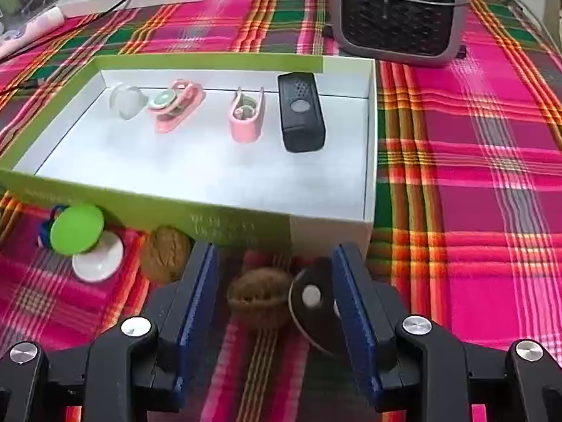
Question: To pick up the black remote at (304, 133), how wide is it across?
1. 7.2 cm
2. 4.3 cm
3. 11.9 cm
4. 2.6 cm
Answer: 4

